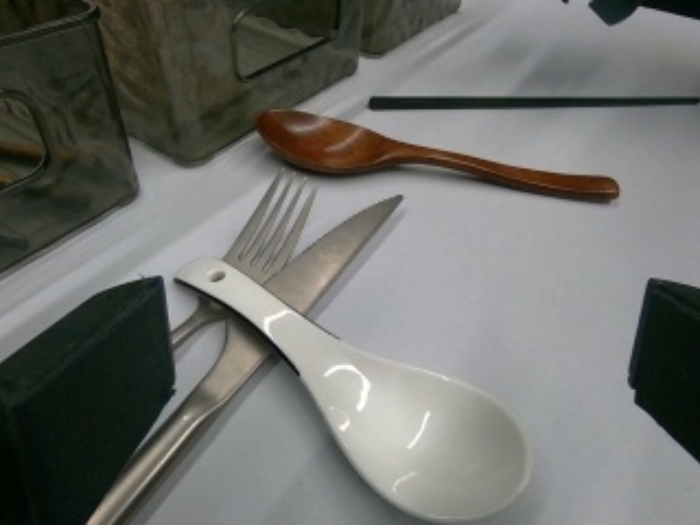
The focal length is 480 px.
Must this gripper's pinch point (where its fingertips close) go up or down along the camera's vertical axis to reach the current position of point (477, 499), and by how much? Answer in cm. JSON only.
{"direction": "down", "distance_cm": 5.0}

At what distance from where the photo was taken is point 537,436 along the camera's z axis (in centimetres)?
14.9

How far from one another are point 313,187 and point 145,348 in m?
0.161

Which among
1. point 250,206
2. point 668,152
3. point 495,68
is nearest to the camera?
point 250,206

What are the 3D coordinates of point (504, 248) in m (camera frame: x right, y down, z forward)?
(0.068, -0.006, 0.209)

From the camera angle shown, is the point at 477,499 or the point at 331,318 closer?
the point at 477,499

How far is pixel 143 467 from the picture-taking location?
129 mm

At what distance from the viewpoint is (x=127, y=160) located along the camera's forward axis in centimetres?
19.9

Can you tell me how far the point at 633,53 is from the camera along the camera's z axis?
37.9 centimetres

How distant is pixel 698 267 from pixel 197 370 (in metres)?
0.216

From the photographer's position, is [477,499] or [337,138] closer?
[477,499]

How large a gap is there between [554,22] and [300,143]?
318 mm

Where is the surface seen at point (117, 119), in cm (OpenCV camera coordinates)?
(-9.0, -5.6, 18.5)

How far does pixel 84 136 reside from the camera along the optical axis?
0.176 m

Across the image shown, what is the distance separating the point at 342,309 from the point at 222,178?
94 mm

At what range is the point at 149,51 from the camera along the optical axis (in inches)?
7.62

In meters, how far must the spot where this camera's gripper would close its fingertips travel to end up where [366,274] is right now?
0.078

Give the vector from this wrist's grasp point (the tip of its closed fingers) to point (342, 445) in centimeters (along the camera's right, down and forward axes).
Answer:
(-1.4, 4.3, 1.7)

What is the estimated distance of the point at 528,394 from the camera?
159 mm

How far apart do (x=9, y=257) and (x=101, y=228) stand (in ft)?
0.110

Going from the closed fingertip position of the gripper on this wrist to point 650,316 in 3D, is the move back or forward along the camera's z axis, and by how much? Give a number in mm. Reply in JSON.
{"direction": "back", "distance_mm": 36}

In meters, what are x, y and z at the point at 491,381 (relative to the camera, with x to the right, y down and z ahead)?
(0.048, 0.041, 0.162)

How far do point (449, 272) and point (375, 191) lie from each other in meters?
0.058

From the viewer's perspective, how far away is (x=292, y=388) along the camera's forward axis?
154mm

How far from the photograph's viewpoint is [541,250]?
8.26 inches

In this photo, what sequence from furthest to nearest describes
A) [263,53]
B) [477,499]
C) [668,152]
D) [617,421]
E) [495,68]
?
[495,68] > [263,53] > [668,152] > [617,421] > [477,499]
